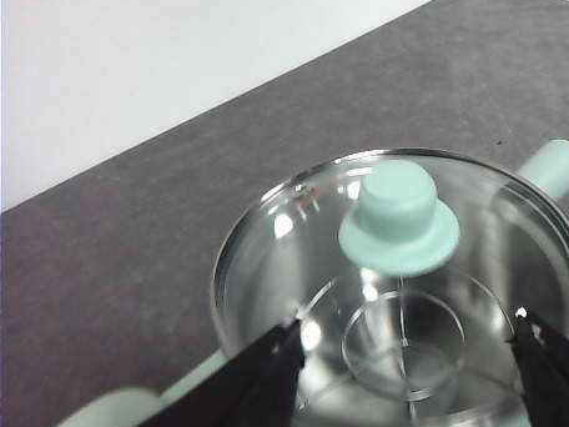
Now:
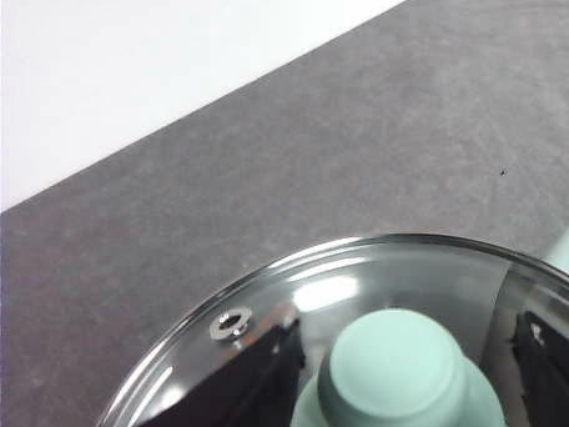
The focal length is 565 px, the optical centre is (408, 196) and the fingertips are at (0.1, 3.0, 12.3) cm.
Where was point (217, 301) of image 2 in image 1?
[294, 180]
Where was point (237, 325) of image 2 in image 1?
[305, 190]
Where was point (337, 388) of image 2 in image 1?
[367, 189]
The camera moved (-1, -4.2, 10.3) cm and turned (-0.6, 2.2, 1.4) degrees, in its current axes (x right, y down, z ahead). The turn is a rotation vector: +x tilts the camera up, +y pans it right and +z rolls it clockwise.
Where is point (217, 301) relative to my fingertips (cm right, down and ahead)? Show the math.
Same point in image 1: (294, 180)
Lens distortion: small
With the camera's turn undone = (294, 180) rotated by (0.6, -2.2, -1.4) degrees = (271, 177)
Parallax in y = 177 − 301 = -124 px
Pixels from centre = 177 − 196 = -19 px
Depth = (focal length × move down − pixels from centre × move ahead) / parallax = (565 × (-4.2) − (-19) × 10.3) / (-124) = (-2373 − (-195.7)) / (-124) = -2177.3 / (-124) = 17.6 cm
Right of the camera = (x − centre x) × depth / focal length = (217 − 408) × 17.6 / 565 = -5.9 cm
Down from the camera = (y − centre y) × depth / focal length = (301 − 196) × 17.6 / 565 = 3.3 cm
From the fingertips = (right, down, depth) − fingertips = (-5.9, 3.3, 17.6) − (0.1, 3.0, 12.3) = (-6.0, 0.3, 5.3) cm
Would closing now pinch that exact spot? no
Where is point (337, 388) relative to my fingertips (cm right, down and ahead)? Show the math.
Same point in image 1: (367, 189)
Lens distortion: small
With the camera's turn undone = (367, 189) rotated by (0.6, -2.2, -1.4) degrees = (345, 184)
Parallax in y = 184 − 388 = -204 px
Pixels from centre = 184 − 196 = -12 px
Depth = (focal length × move down − pixels from centre × move ahead) / parallax = (565 × (-4.2) − (-12) × 10.3) / (-204) = (-2373 − (-123.6)) / (-204) = -2249.4 / (-204) = 11.0 cm
Right of the camera = (x − centre x) × depth / focal length = (337 − 408) × 11.0 / 565 = -1.4 cm
Down from the camera = (y − centre y) × depth / focal length = (388 − 196) × 11.0 / 565 = 3.7 cm
From the fingertips = (right, down, depth) − fingertips = (-1.4, 3.7, 11.0) − (0.1, 3.0, 12.3) = (-1.5, 0.7, -1.3) cm
Would closing now pinch that exact spot? yes
